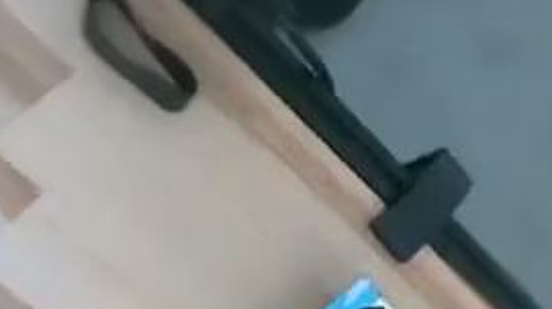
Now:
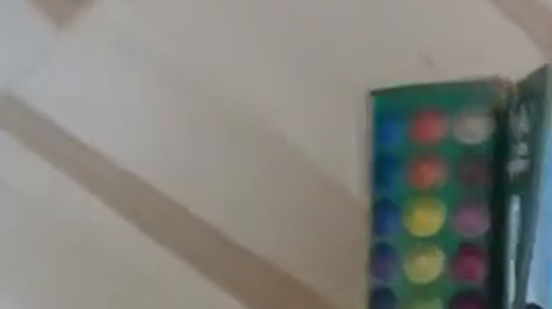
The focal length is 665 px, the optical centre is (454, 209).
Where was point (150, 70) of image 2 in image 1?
[71, 248]
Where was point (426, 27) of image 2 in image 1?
[271, 216]
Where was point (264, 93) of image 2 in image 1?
[152, 263]
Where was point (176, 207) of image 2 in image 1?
out of view
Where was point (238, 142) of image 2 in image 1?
[130, 297]
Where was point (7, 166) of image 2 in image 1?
out of view
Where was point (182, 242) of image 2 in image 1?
out of view
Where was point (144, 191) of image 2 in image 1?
out of view
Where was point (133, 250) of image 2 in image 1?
out of view
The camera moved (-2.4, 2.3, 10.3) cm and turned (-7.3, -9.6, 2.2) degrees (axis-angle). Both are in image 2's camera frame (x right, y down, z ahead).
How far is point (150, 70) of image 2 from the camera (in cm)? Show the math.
In image 1: (71, 248)
Lens distortion: small
Without the rotation = (71, 248) rotated by (7.3, 9.6, -2.2) degrees = (208, 175)
Disparity in y = 175 - 70 = 105 px
Pixels from centre = 175 - 209 = -34 px
Depth = (focal length × move down - pixels from centre × move ahead) / disparity = (665 × 2.3 - (-34) × 10.3) / 105 = (1529.5 - (-350.2)) / 105 = 1879.7 / 105 = 17.9 cm
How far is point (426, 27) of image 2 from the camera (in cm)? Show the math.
In image 1: (271, 216)
Lens distortion: small
Without the rotation = (271, 216) rotated by (7.3, 9.6, -2.2) degrees = (385, 137)
Disparity in y = 137 - 27 = 110 px
Pixels from centre = 137 - 209 = -72 px
Depth = (focal length × move down - pixels from centre × move ahead) / disparity = (665 × 2.3 - (-72) × 10.3) / 110 = (1529.5 - (-741.6)) / 110 = 2271.1 / 110 = 20.6 cm
